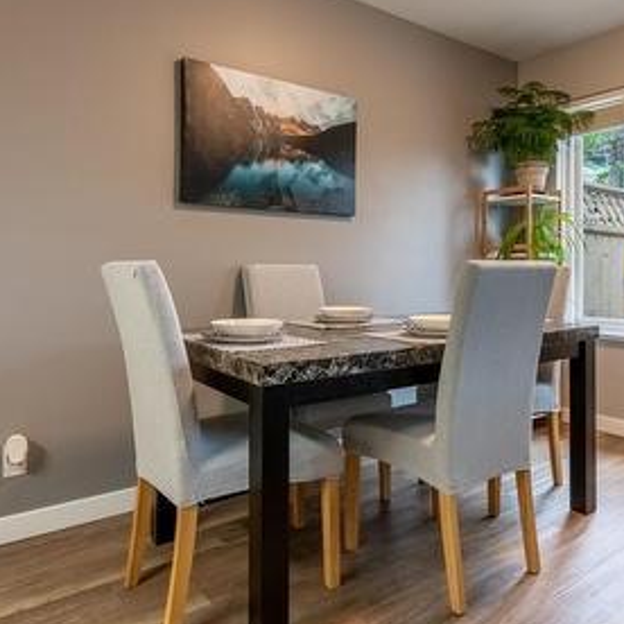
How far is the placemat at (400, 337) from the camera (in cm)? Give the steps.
Edge pixels: (364, 335), (445, 340)
Physical size ~ 26.5 cm
Size in pixels = sqrt((445 - 364)**2 + (340 - 335)**2) = 81 px
Focal length ~ 550 px
Depth = focal length * physical size / size in pixels = 550 * 26.5 / 81 = 179.9 cm
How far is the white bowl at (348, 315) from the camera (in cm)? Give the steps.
Edge pixels: (315, 315), (373, 315)
Physical size ~ 21.7 cm
Size in pixels = 373 - 315 = 58 px
Depth = focal length * physical size / size in pixels = 550 * 21.7 / 58 = 205.8 cm
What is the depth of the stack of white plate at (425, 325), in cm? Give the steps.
Edge pixels: (406, 324), (450, 324)
Physical size ~ 15.0 cm
Size in pixels = 450 - 406 = 44 px
Depth = focal length * physical size / size in pixels = 550 * 15.0 / 44 = 187.5 cm
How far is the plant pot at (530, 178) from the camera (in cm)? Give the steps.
Edge pixels: (515, 173), (549, 173)
Physical size ~ 20.5 cm
Size in pixels = 549 - 515 = 34 px
Depth = focal length * physical size / size in pixels = 550 * 20.5 / 34 = 331.6 cm
